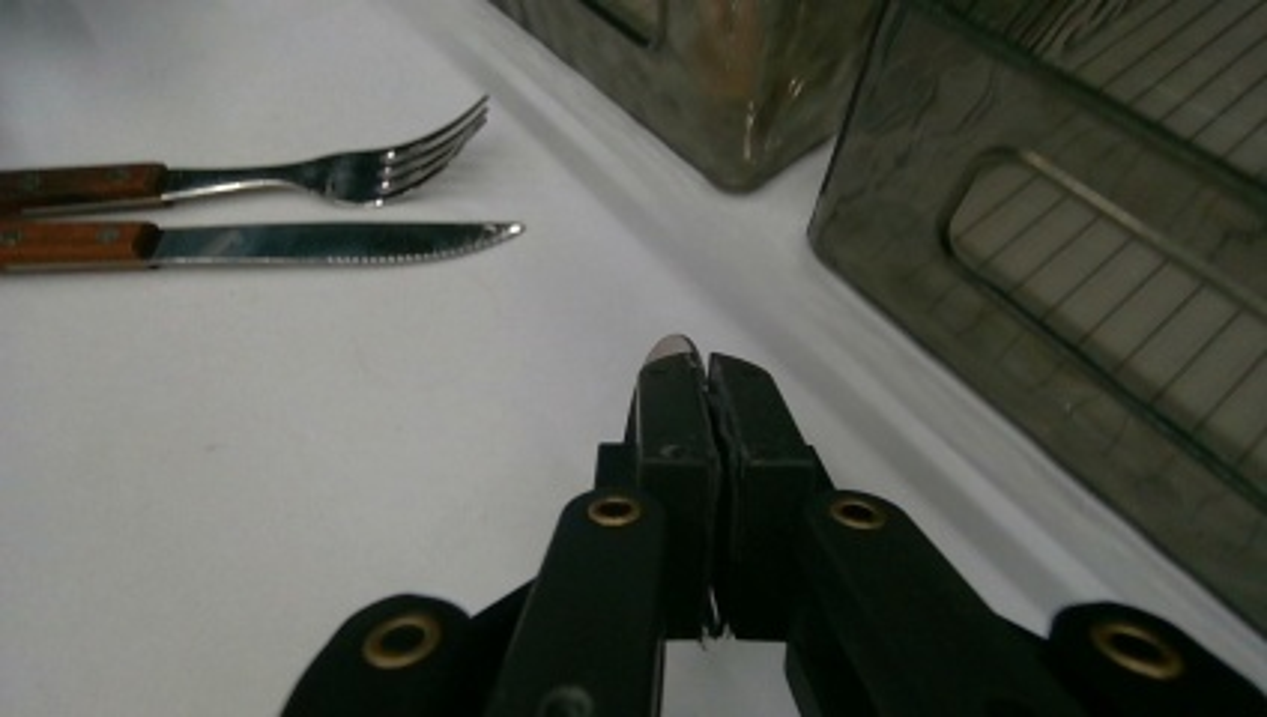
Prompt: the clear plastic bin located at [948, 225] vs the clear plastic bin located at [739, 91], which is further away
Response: The clear plastic bin located at [739, 91].

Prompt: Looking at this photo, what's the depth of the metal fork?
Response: 200 millimeters.

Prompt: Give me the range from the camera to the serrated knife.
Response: 184 millimeters.

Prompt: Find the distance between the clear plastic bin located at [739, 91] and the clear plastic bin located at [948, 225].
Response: 63 millimeters.

